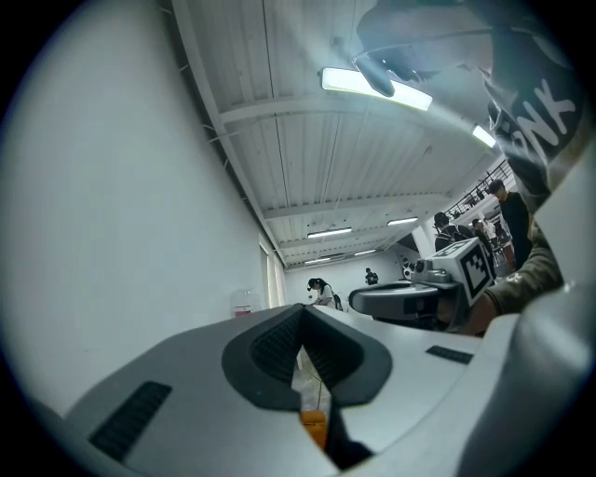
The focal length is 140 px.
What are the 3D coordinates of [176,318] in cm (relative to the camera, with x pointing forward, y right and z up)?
(56.2, -66.8, -44.1)

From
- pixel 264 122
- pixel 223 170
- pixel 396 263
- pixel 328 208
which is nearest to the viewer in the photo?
pixel 264 122

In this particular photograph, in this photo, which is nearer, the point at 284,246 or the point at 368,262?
the point at 284,246

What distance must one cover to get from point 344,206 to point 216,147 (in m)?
2.412

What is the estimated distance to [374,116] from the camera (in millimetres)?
1283

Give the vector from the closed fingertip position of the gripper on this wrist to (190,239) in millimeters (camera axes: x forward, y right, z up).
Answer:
(728, -760, 38)

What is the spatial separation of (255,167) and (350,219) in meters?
2.776

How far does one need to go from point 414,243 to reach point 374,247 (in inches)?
73.86

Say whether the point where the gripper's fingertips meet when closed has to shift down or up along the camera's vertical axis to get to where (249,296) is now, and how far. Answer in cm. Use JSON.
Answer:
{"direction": "down", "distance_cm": 50.0}

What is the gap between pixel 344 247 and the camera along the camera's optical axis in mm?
5363

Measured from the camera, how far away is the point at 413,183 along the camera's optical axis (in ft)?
8.354

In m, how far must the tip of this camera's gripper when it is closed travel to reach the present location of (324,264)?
5.699

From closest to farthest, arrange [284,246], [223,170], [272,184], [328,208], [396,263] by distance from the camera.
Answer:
[223,170], [272,184], [328,208], [284,246], [396,263]

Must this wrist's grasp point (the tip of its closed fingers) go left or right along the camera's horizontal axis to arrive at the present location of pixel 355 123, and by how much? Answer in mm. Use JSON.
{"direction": "right", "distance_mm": 687}

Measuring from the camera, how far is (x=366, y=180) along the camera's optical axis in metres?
2.379

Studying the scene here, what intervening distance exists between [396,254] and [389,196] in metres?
3.813

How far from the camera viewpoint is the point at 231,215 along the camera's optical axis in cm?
162.7

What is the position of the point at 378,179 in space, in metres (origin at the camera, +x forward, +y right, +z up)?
(2.376, 1.532, 1.123)

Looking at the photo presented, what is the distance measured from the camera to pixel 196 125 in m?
0.897

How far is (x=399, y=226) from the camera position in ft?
14.749

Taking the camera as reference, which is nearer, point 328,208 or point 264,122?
point 264,122

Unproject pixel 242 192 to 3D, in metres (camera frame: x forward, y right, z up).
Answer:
(2.061, -0.877, 0.712)

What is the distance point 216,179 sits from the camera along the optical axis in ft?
4.288

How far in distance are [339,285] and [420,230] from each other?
386.0cm

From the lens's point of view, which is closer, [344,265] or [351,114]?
[351,114]

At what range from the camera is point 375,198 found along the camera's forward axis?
286.0 centimetres

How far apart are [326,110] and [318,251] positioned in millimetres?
4481
